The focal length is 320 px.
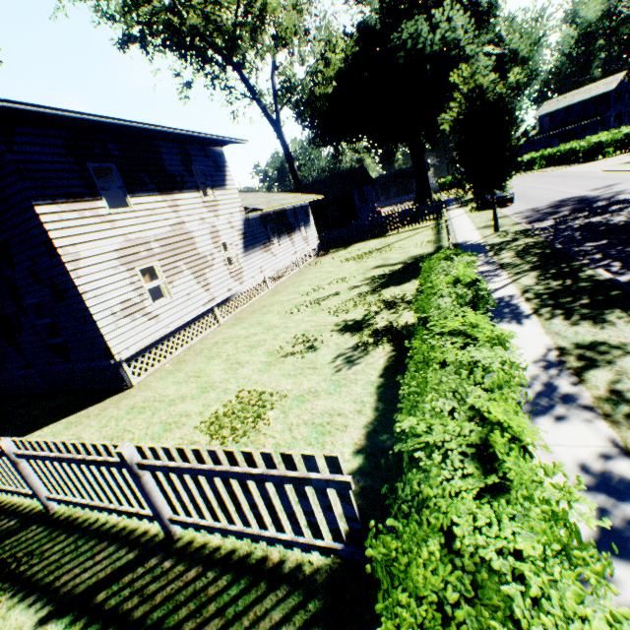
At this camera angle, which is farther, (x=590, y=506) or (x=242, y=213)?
(x=242, y=213)

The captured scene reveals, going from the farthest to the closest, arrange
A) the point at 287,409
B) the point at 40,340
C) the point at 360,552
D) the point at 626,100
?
the point at 626,100
the point at 40,340
the point at 287,409
the point at 360,552

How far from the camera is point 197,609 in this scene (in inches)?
140

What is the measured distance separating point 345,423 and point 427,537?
383 cm

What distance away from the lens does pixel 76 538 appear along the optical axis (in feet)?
16.5

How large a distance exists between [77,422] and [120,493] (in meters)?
5.85

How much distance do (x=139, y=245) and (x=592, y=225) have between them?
1786 centimetres

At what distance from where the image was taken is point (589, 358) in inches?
214

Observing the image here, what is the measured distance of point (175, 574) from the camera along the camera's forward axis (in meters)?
4.02

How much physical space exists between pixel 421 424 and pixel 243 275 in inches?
594

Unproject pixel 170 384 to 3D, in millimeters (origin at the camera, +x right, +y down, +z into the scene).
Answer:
(-4517, 2174, 9867)

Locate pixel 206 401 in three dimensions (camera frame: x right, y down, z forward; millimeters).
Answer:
(-2819, 2232, 8164)

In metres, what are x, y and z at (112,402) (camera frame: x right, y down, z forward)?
(-6.33, 2.72, 9.85)

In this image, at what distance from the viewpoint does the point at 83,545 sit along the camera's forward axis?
4.88 metres

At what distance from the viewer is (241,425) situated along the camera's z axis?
6.64 meters

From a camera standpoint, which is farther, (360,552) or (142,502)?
(142,502)

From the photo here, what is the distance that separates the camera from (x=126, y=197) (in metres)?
11.2

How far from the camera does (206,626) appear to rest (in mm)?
3381

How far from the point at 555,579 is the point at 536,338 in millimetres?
5988

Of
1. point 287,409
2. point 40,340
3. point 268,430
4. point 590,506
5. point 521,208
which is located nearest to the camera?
point 590,506

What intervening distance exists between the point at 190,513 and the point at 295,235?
68.7 ft

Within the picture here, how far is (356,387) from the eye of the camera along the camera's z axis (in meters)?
6.81

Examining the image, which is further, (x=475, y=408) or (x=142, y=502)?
(x=142, y=502)
